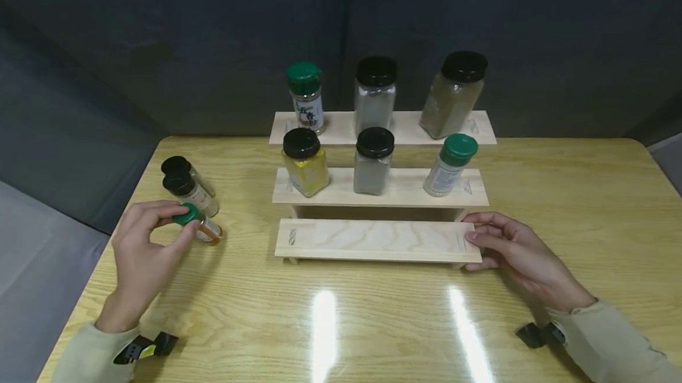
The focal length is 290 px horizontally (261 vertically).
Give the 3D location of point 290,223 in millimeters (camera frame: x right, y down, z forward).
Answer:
(-78, 55, 441)

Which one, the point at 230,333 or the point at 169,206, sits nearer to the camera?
the point at 169,206

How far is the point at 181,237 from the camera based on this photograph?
0.367m

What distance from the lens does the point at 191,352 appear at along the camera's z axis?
39.8 centimetres

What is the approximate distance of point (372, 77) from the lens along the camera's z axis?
0.305m

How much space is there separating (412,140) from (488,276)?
0.847 ft

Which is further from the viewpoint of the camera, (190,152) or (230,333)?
(190,152)

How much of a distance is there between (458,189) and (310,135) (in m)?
0.220

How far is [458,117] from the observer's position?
1.112ft

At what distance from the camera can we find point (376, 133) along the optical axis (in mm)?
320

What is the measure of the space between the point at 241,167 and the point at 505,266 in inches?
19.48

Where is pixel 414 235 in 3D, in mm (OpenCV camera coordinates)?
(108, 72, 424)

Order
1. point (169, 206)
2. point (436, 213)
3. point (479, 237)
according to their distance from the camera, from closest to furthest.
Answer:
point (169, 206) < point (479, 237) < point (436, 213)

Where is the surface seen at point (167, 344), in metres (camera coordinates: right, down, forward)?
(-0.228, 0.225, 0.366)

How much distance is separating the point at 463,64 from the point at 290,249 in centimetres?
33.4

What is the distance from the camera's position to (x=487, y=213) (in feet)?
1.408

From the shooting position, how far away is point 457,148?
1.044ft

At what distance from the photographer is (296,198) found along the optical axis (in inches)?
15.69

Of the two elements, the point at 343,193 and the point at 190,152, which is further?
the point at 190,152

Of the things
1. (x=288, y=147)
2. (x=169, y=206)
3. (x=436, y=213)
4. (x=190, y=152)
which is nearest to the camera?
(x=288, y=147)

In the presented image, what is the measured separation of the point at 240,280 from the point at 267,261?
5.2 centimetres

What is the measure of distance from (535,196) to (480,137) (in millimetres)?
234

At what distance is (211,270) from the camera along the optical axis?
462 mm
